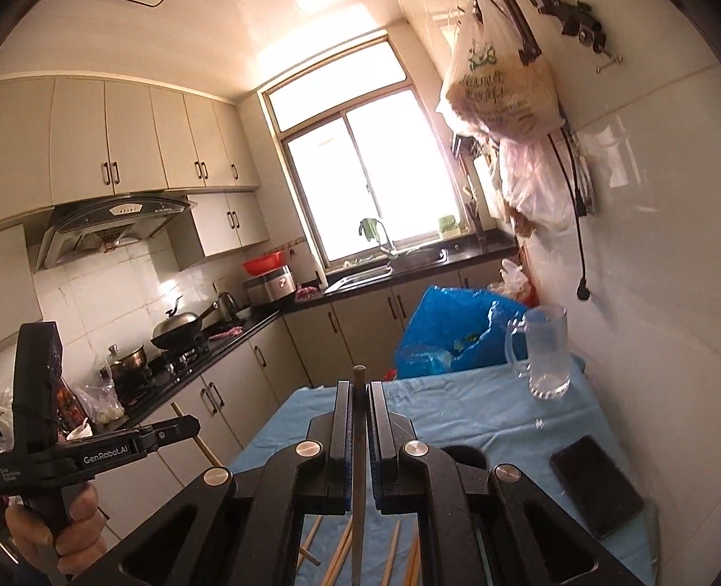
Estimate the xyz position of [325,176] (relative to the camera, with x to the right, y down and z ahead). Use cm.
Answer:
(-26.6, -91.6, 218.4)

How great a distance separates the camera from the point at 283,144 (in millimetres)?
2177

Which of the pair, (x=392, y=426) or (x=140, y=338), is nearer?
(x=392, y=426)

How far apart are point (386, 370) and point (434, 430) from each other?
1296mm

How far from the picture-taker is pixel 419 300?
1.562 m

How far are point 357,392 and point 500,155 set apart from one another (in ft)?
2.311

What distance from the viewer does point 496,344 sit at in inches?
25.65

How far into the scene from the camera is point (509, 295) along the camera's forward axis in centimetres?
117.1

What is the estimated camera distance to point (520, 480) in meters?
0.059

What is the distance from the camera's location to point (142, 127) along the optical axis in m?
1.155

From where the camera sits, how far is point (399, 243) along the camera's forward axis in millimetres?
2164

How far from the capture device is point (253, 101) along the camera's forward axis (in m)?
2.026

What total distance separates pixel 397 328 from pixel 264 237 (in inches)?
52.27

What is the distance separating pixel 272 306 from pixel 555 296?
1.615 meters

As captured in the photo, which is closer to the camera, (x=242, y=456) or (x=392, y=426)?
(x=392, y=426)

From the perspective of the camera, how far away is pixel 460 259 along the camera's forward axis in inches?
57.07

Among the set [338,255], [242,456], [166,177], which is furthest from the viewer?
[338,255]

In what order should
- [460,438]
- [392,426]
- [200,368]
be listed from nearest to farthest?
[392,426], [460,438], [200,368]

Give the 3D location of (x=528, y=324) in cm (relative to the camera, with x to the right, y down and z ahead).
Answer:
(27.9, 4.8, 43.3)

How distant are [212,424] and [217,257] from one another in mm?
1219

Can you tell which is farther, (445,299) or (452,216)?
(452,216)

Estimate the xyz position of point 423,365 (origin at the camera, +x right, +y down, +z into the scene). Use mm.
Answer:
(187, 211, 840)

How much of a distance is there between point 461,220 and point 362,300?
0.946 metres
